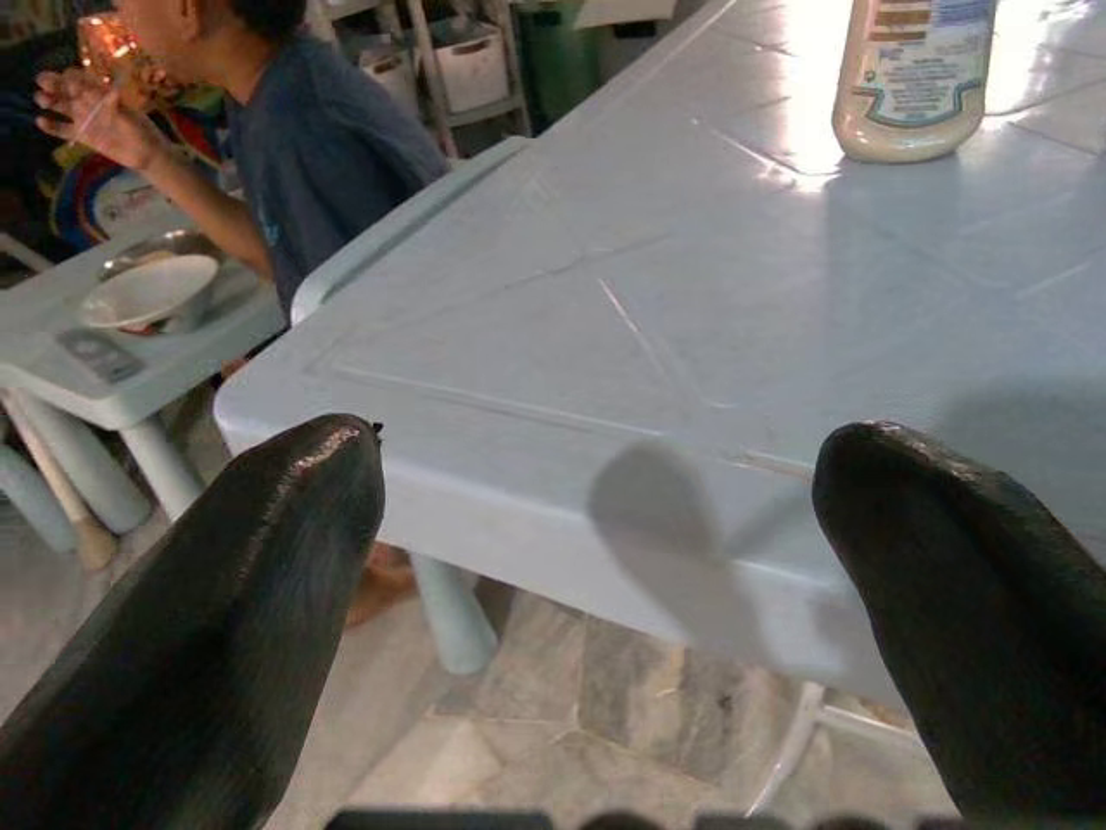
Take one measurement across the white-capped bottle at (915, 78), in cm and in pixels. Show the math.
Real span ≈ 5.7 cm
Opposite edges: (841, 71), (984, 86)
Span in pixels = √((984 − 841)² + (86 − 71)²) = 144 px
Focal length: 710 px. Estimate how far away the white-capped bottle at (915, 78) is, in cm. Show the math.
Depth = focal length × real span / span in pixels = 710 × 5.7 / 144 = 28.1 cm
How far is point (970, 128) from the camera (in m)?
0.30
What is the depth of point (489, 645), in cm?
99.7
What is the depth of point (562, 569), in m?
0.18
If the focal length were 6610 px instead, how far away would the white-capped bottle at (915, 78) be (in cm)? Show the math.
Depth = focal length × real span / span in pixels = 6610 × 5.7 / 144 = 261.6 cm
